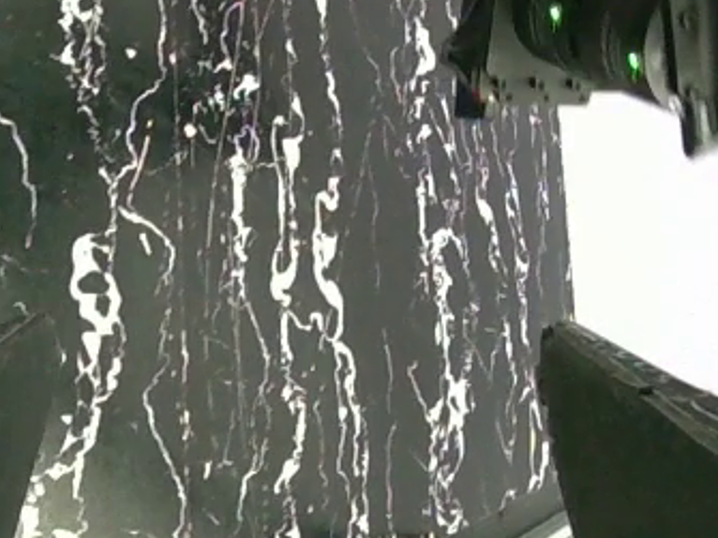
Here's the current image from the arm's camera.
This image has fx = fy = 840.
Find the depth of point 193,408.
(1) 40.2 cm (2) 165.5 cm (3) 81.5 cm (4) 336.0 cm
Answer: (1)
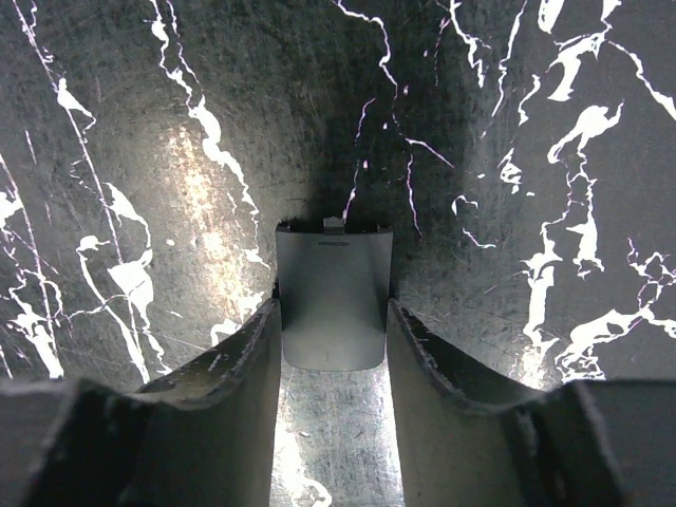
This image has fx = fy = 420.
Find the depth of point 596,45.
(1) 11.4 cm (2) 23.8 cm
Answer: (1)
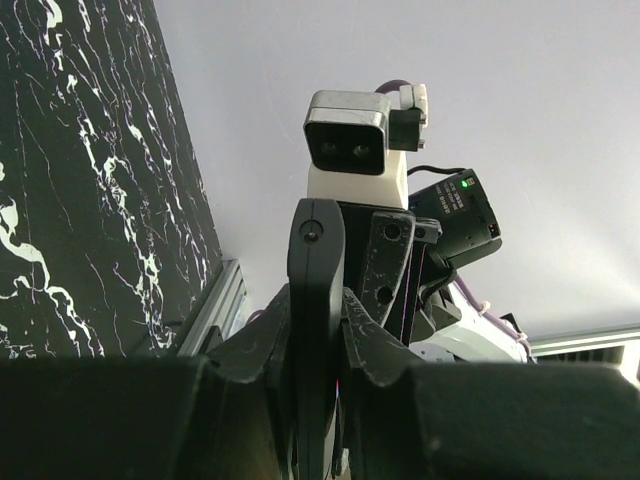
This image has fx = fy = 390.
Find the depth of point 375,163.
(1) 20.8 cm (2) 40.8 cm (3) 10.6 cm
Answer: (1)
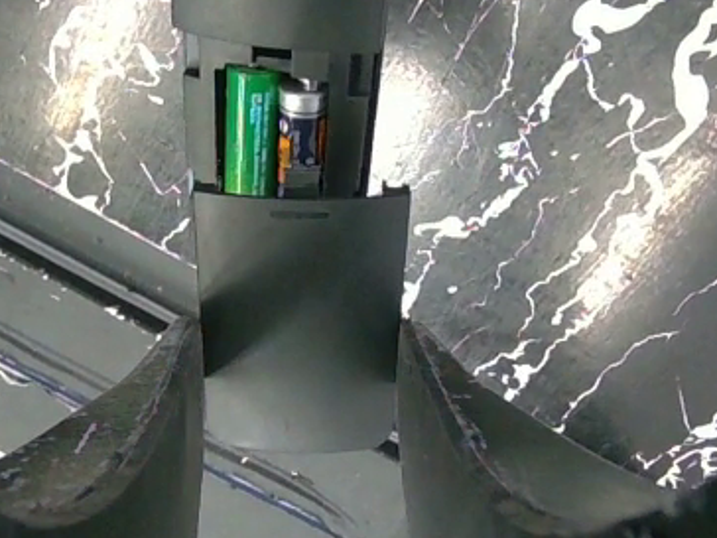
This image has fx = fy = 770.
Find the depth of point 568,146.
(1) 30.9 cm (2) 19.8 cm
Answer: (1)
